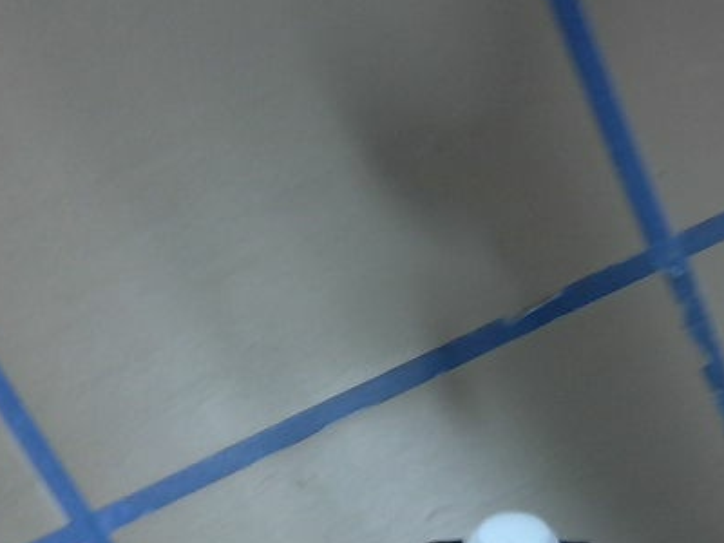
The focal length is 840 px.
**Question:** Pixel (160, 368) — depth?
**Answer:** 0.338 m

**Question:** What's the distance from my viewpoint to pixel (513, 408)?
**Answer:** 0.334 m

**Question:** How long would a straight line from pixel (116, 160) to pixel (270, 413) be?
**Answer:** 0.114 m

